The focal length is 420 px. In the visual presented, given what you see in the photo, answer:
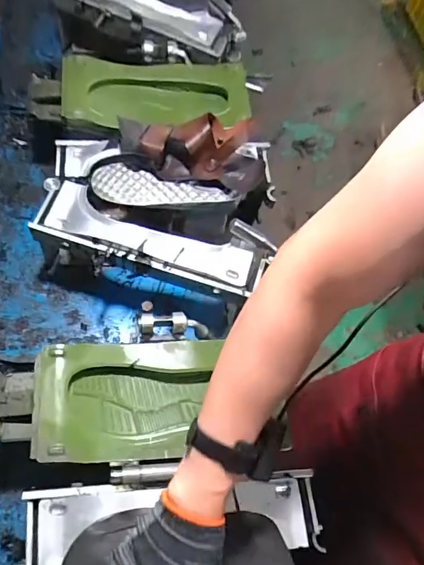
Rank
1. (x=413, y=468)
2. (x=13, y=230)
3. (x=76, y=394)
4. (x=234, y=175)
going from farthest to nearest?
(x=13, y=230) > (x=234, y=175) > (x=76, y=394) > (x=413, y=468)

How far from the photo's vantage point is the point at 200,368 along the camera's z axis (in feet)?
2.070

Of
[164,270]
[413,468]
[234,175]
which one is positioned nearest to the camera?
[413,468]

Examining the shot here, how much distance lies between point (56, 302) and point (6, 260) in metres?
0.145

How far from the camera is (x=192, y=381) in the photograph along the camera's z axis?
652 millimetres

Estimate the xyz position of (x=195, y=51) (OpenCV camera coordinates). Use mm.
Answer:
(-44, -508, 1009)

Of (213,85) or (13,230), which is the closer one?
(13,230)

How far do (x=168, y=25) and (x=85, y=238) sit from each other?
60.6 centimetres

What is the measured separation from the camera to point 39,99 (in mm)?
867

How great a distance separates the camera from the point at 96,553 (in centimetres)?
47.8

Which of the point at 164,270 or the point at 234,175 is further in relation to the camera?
the point at 234,175

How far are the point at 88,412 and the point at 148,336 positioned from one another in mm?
143

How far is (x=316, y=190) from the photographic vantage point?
2053 millimetres

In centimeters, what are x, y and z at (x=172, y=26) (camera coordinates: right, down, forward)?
(-9.7, -57.5, 103.0)

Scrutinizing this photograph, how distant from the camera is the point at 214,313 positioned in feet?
2.779

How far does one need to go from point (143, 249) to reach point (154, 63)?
0.473m

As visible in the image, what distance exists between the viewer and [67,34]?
1174 mm

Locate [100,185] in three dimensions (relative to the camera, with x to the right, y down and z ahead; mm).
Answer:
(-198, -167, 748)

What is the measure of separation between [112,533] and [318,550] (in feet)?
0.976

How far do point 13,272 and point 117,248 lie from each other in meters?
0.291

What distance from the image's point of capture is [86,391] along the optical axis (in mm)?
604

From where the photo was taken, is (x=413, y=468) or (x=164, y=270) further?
(x=164, y=270)

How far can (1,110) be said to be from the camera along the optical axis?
3.384ft
